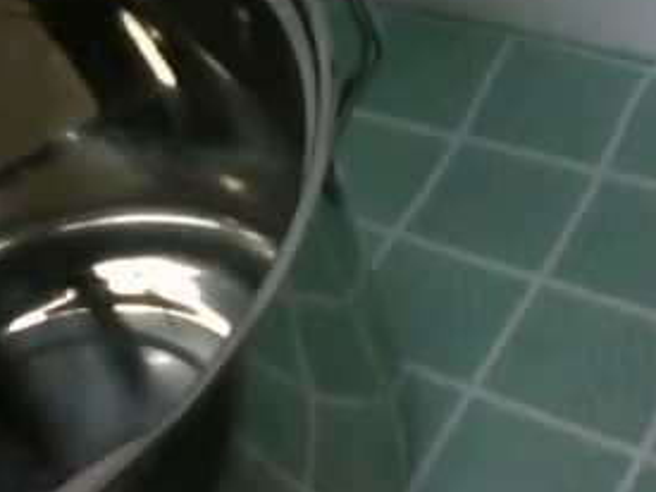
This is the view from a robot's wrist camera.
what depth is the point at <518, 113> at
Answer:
~18.1 inches
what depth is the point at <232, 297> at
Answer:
~16.9 inches
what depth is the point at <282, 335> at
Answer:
~11.1 inches
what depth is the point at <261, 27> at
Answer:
~14.0 inches
